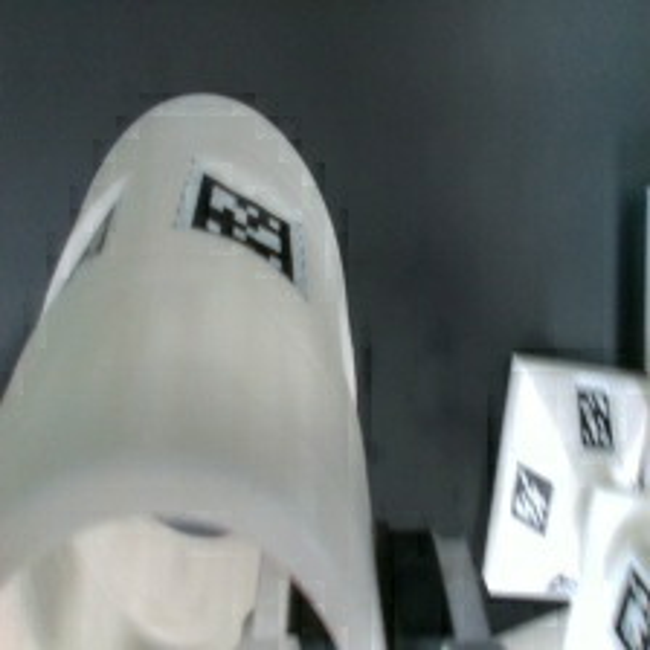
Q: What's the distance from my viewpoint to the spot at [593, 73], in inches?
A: around 9.7 in
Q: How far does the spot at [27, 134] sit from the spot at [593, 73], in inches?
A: around 11.5 in
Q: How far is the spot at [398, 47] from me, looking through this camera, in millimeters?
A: around 235 mm
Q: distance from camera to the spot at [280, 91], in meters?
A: around 0.233 m
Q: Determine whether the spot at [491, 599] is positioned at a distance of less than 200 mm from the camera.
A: no
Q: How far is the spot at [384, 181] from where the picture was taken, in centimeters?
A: around 24.6 cm
